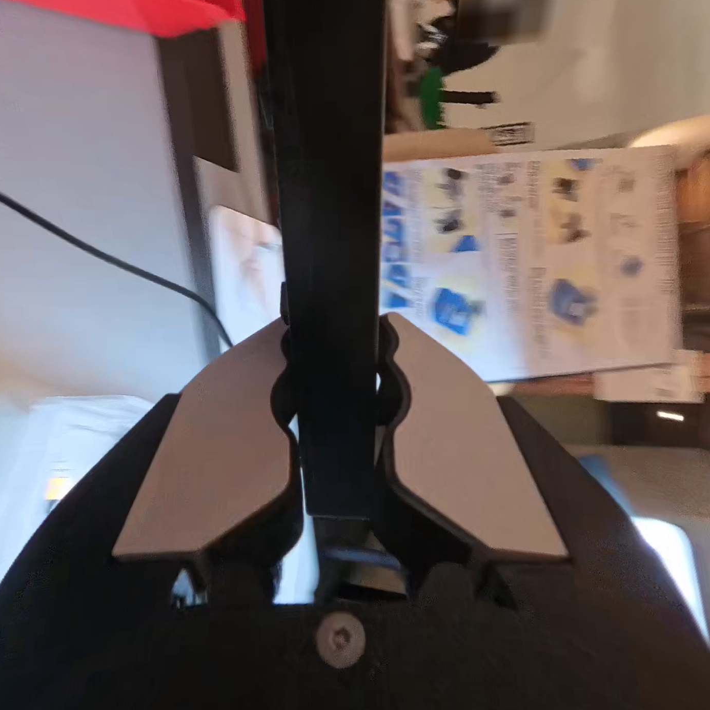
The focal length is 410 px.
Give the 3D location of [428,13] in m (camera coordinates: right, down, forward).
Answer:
(0.365, -1.701, 2.054)

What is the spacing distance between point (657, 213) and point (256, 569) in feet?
2.183

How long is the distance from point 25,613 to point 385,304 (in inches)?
19.31

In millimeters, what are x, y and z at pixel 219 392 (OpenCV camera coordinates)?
(-31, 9, 94)

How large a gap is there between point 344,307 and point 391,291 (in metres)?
0.444

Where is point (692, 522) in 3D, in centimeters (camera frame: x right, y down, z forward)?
(317.1, 157.6, 402.2)

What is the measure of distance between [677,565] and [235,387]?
47.3 centimetres

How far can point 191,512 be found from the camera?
0.068 m

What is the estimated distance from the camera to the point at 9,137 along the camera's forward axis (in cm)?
32.2

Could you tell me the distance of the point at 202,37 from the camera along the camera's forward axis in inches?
21.58

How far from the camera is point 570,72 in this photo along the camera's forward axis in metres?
3.866

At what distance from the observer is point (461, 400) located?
0.094 metres

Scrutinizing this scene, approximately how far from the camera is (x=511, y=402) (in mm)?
93

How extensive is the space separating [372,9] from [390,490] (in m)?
0.079

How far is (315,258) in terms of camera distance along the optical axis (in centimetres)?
8.6

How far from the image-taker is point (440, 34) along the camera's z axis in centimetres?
200.5

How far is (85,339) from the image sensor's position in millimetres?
373
